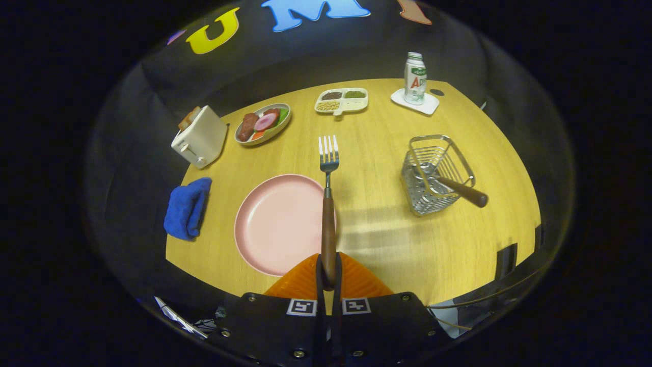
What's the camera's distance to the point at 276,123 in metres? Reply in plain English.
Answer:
The point at 276,123 sits about 0.444 m away.
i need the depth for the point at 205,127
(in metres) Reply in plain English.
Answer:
It's about 0.363 m away.
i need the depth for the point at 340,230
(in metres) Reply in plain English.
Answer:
Its depth is about 0.263 m.
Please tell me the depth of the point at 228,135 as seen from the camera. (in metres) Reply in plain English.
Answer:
Around 0.517 m.
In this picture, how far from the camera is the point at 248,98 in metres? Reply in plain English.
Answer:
0.562 m from the camera.
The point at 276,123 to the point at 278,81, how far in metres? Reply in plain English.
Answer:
I get 0.282 m.
